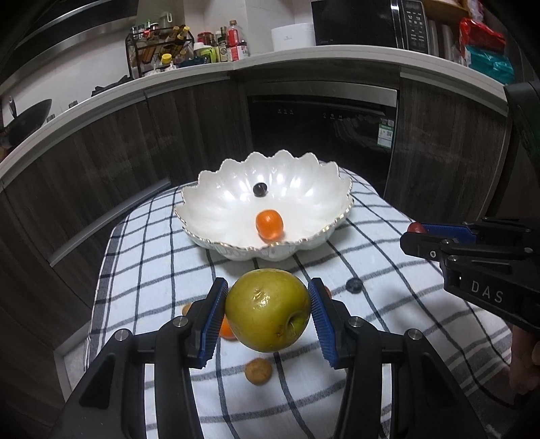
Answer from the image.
distance the orange fruit at 268,225 to the dishwasher at 320,134: 49 centimetres.
camera-nearest of the orange fruit at 268,225 and the surface at 341,360: The surface at 341,360.
the white scalloped bowl at 219,199 depth from viewpoint: 40 centimetres.
nearer of the dark grape at 260,189 and the green apple at 267,309: The green apple.
the dishwasher at 320,134 camera distance: 63 centimetres.
